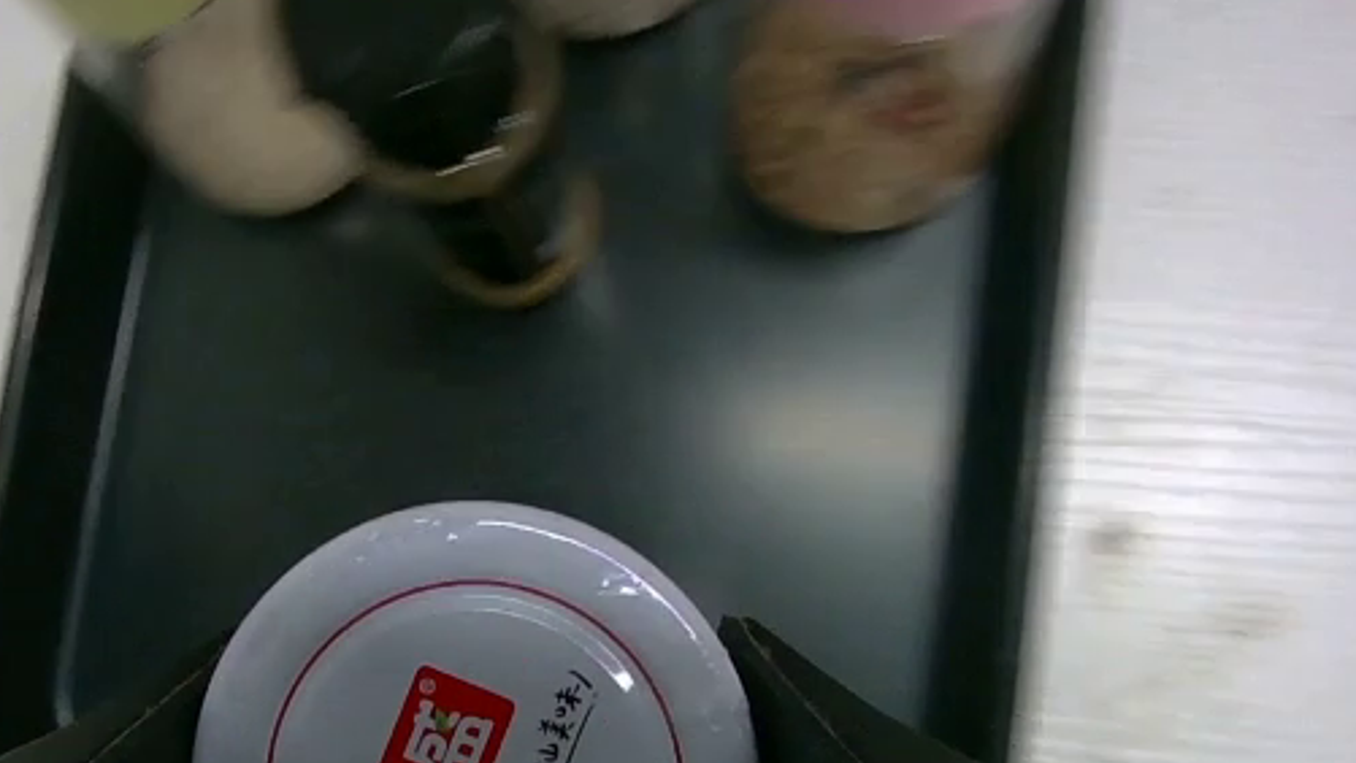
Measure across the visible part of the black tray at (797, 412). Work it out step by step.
Physical size ≈ 23.7 cm
Edges: (13, 361), (1046, 363)
Size in pixels = √((1046 - 13)² + (363 - 361)²) = 1033 px
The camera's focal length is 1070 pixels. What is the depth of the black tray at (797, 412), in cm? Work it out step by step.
Distance from the camera = focal length × physical size / size in pixels = 1070 × 23.7 / 1033 = 24.5 cm
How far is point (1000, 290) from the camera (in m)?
0.237
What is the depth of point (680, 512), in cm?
25.0
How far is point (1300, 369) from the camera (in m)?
0.230
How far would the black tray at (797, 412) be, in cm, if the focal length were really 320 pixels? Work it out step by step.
Distance from the camera = focal length × physical size / size in pixels = 320 × 23.7 / 1033 = 7.3 cm
